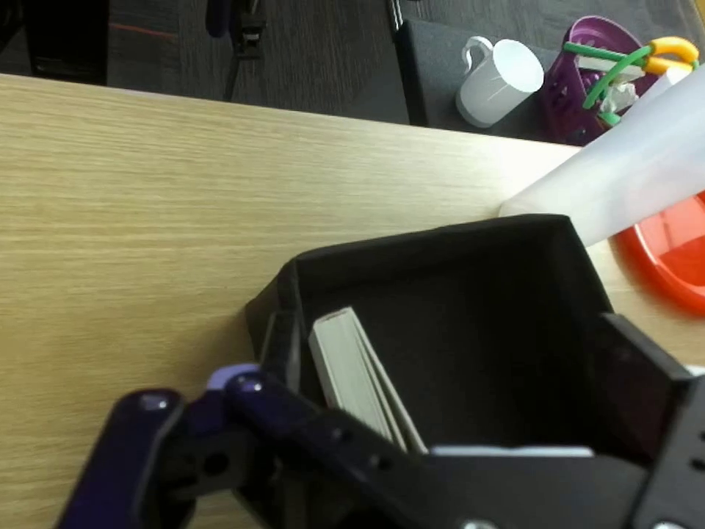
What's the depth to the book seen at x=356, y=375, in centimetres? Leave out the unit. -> 15.9
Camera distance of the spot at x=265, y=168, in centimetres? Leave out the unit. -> 29.0
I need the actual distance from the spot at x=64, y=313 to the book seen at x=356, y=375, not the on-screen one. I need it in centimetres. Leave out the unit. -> 14.0
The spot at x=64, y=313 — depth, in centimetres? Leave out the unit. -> 22.6
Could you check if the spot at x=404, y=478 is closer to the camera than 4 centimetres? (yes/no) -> no
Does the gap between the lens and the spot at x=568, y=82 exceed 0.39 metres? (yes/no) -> yes
